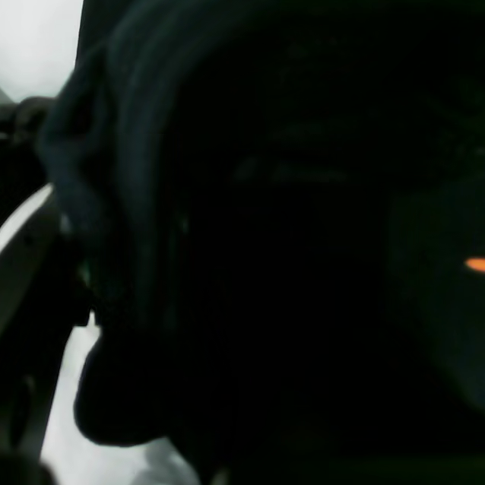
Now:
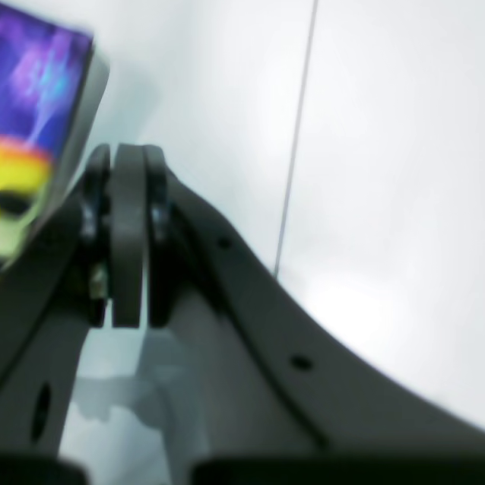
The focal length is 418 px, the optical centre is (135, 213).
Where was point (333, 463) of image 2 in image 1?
on the gripper
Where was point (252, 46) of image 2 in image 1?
out of view
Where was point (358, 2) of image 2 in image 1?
out of view
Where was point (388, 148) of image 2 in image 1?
out of view
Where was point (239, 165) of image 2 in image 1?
out of view
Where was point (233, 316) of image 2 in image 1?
on the gripper
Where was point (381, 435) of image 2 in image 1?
on the gripper
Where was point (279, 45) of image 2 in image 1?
out of view
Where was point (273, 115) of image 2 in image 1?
out of view
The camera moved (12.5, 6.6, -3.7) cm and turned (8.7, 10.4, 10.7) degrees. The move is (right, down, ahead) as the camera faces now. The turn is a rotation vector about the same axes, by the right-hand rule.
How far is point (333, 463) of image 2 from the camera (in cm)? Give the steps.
In image 1: it moves with the camera, so can't triangulate
Depth by eye ≈ 3.8 cm
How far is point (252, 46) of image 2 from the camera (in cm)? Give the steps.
In image 1: out of view, so can't triangulate
Depth by eye ≈ 17.9 cm
